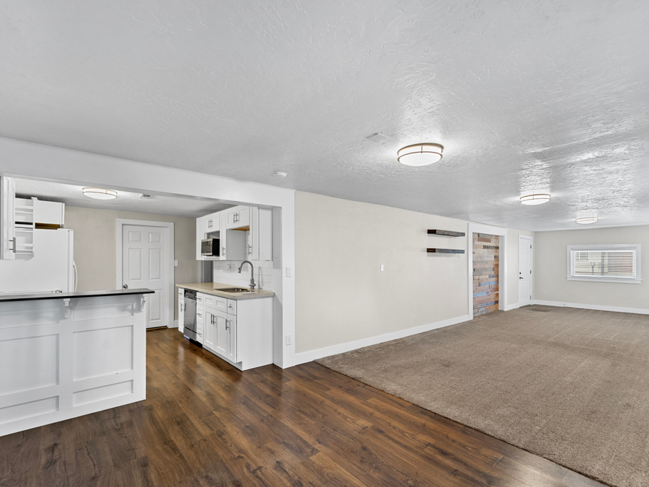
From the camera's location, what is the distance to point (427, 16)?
1222mm

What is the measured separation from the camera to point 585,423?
2799mm

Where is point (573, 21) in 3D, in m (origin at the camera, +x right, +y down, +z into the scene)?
(0.93, -0.83, 1.23)

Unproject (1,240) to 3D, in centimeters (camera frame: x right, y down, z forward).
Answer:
(-255, -2, 259)

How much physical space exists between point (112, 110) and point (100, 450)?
7.78ft

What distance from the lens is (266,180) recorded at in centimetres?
379

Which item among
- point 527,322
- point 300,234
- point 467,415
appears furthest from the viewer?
point 527,322

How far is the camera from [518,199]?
15.7ft

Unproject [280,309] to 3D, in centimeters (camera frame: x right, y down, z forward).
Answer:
(-57, 85, 422)

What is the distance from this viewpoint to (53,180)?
2643 millimetres

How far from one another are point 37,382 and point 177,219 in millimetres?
4246

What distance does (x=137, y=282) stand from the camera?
6070 mm

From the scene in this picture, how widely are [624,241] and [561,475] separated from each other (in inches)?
352

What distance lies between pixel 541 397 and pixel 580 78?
304 centimetres

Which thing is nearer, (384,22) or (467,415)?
(384,22)

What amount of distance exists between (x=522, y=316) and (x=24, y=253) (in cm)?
953

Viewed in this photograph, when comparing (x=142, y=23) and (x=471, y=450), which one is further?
(x=471, y=450)

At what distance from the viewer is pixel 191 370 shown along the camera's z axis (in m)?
4.05

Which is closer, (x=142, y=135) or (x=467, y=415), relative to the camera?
(x=142, y=135)

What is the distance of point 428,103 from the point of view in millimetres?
1888

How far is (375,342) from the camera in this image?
5249mm

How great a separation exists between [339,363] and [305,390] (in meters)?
0.94

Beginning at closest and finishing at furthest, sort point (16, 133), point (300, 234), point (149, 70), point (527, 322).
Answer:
point (149, 70) → point (16, 133) → point (300, 234) → point (527, 322)
